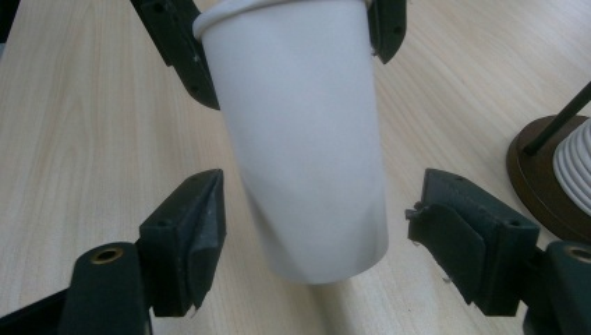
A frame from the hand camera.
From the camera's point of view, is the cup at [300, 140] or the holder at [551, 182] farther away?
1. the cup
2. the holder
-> 2.
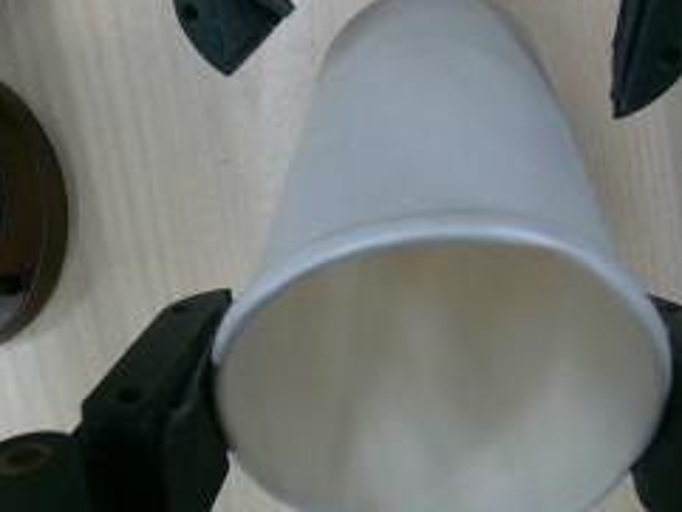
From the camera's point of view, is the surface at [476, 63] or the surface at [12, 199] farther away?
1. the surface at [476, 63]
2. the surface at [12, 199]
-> 2.
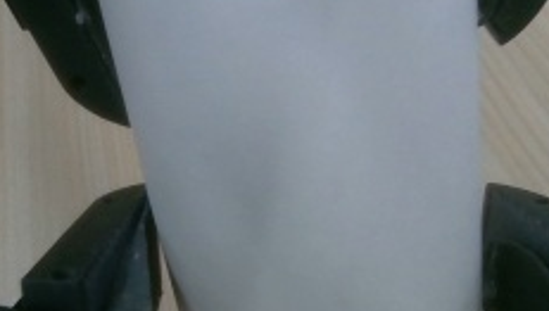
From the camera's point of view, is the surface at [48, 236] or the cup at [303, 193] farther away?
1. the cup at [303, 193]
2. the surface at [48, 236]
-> 2.
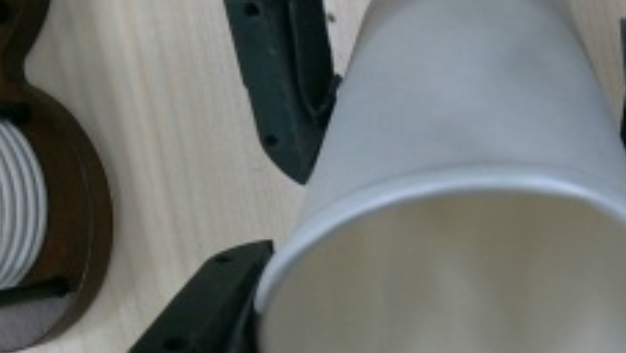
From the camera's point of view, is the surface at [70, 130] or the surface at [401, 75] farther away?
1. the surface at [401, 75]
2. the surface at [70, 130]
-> 2.
